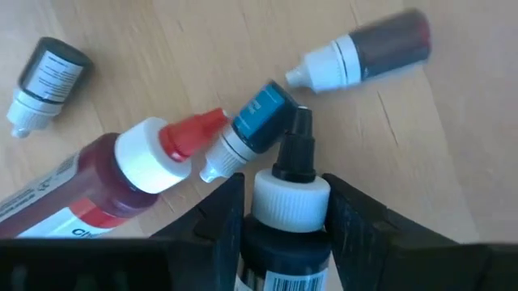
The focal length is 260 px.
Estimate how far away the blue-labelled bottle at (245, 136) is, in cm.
8.9
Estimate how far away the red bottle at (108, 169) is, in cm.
9.0
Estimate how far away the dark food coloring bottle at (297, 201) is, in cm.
8.3
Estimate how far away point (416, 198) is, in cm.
10.2
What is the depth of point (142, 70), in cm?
11.5
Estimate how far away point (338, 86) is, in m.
0.096
